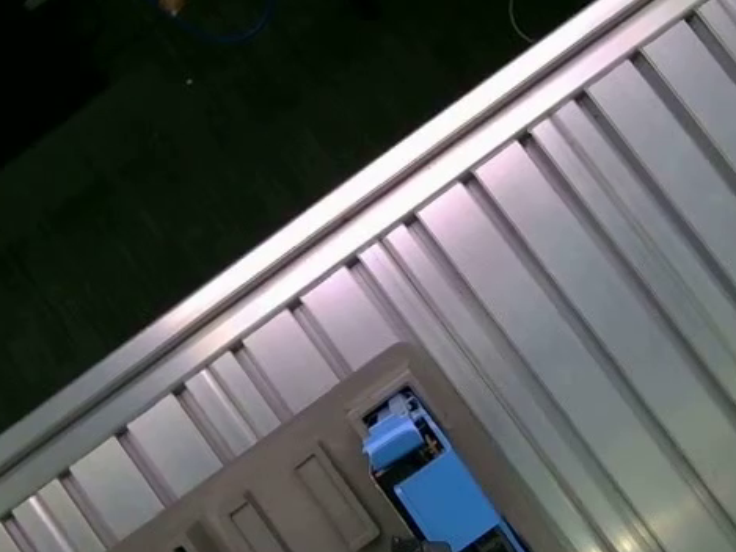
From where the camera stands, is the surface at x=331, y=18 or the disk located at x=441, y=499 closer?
the disk located at x=441, y=499
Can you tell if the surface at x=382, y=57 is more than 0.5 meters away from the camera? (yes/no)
yes
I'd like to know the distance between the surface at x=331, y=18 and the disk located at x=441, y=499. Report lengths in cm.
around 116.4 centimeters
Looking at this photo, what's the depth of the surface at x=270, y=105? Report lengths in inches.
around 46.7 inches
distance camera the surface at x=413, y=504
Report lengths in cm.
around 18.0 centimeters
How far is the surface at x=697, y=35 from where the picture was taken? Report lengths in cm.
around 35.4 centimeters
